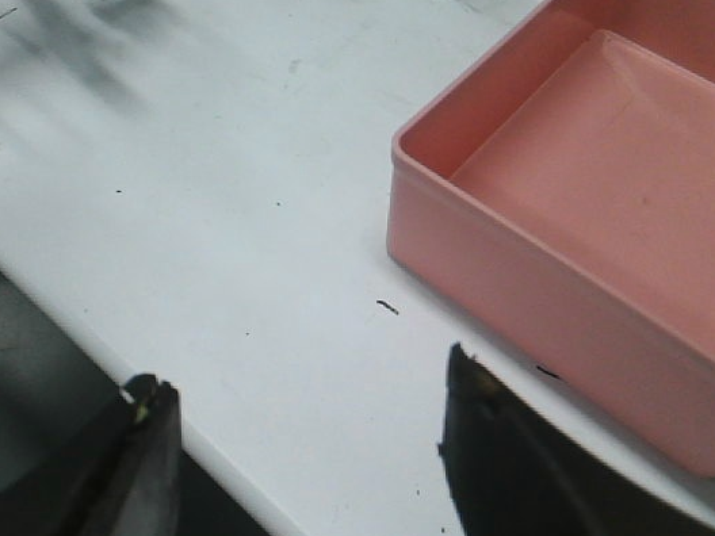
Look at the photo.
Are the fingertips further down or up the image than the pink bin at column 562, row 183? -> down
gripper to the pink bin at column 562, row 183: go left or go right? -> right
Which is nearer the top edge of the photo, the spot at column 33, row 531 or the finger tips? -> the finger tips
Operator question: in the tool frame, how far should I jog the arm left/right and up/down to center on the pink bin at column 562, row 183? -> right by 0.177 metres, then down by 0.056 metres
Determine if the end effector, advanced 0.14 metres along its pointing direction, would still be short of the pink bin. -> yes
